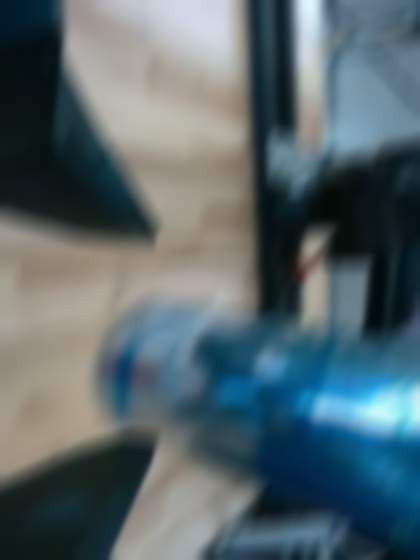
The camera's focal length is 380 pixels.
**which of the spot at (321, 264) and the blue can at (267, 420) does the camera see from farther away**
the spot at (321, 264)

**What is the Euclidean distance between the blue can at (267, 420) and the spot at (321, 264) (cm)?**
They're about 48.1cm apart.

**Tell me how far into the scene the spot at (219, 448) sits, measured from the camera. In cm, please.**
Estimated at 11.6cm.

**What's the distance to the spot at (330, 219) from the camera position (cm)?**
It's roughly 40.8cm from the lens.

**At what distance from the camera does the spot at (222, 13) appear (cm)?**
Around 39.9cm.

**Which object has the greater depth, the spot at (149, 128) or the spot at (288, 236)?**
The spot at (288, 236), it's more distant.

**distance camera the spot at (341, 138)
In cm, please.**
261.6cm from the camera.

